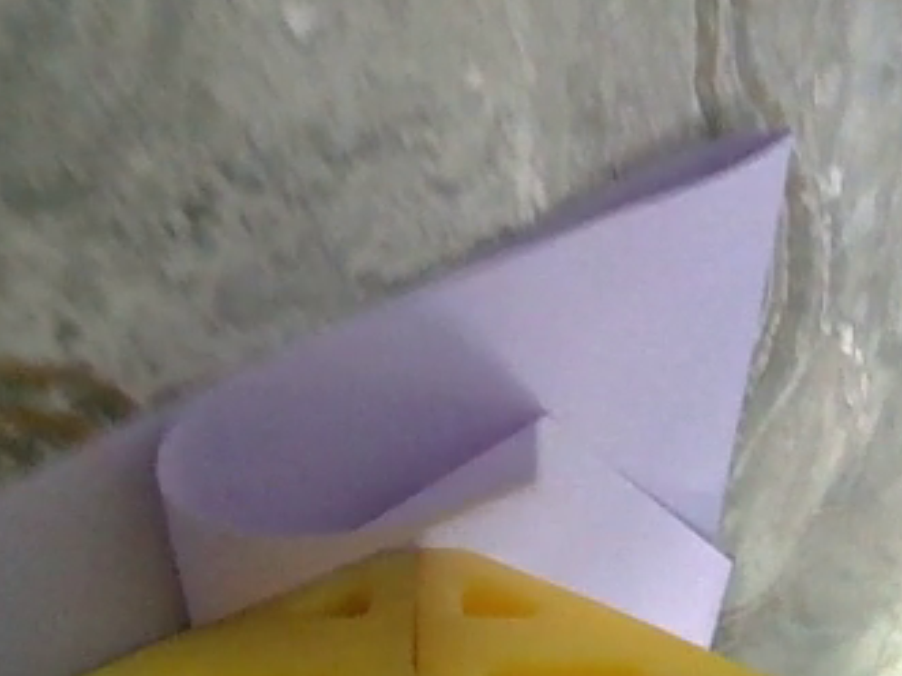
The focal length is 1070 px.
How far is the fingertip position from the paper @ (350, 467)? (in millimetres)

19 millimetres

